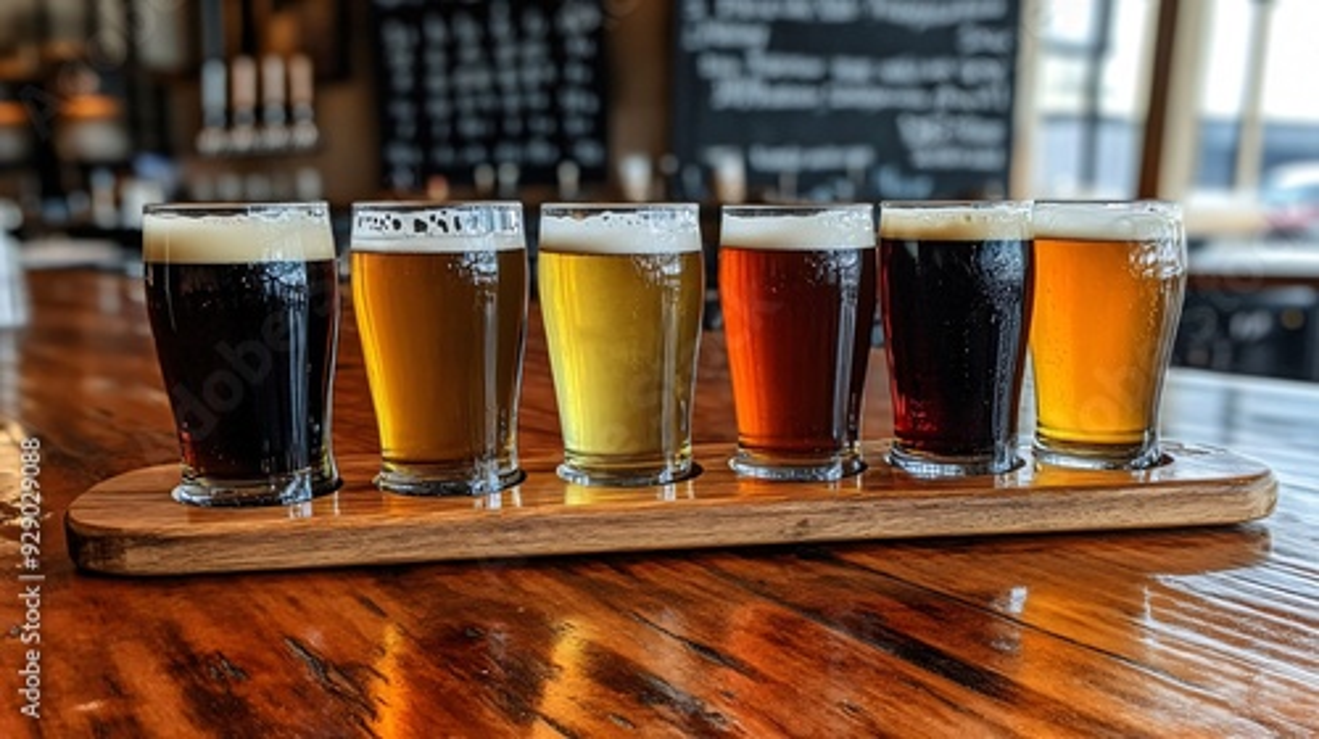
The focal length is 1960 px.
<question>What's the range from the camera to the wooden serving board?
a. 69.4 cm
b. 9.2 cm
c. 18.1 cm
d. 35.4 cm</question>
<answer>a. 69.4 cm</answer>
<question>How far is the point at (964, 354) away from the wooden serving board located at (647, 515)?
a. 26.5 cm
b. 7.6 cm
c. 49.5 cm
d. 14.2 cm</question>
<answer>d. 14.2 cm</answer>
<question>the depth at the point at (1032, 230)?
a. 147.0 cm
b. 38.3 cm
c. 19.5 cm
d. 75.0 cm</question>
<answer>d. 75.0 cm</answer>
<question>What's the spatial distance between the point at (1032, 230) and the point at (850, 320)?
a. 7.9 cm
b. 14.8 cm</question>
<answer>a. 7.9 cm</answer>
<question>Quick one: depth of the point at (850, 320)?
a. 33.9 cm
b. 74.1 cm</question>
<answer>b. 74.1 cm</answer>
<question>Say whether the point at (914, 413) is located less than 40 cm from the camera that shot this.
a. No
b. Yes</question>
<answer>a. No</answer>
